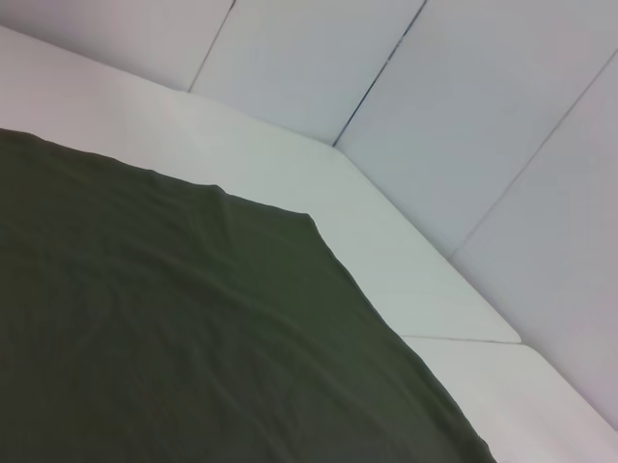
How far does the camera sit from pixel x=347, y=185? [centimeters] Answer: About 110.7 centimeters from the camera.
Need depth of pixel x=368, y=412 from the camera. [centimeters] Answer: Maybe 53.2 centimeters.
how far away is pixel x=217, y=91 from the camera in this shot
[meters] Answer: Its depth is about 1.052 meters.
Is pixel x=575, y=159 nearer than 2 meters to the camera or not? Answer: Yep
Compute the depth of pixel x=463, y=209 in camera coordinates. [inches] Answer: The camera is 42.2 inches from pixel x=463, y=209.
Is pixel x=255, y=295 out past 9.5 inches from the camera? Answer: Yep
